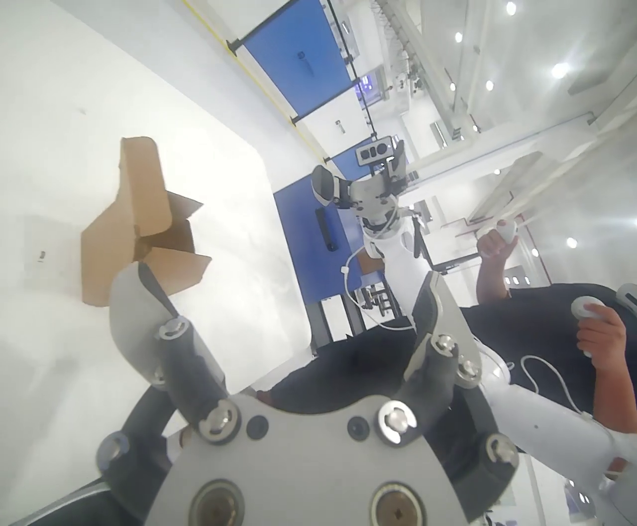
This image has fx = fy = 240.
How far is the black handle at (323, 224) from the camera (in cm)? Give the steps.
Actual span ~ 14.1 cm
Endpoints: (318, 208), (333, 251)
Apparent span = sqrt((333 - 318)**2 + (251 - 208)**2) = 46 px
Distance = focal length * actual span / apparent span = 240 * 14.1 / 46 = 73.6 cm
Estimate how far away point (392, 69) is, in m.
5.074
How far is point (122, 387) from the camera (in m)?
0.232
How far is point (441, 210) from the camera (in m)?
6.537
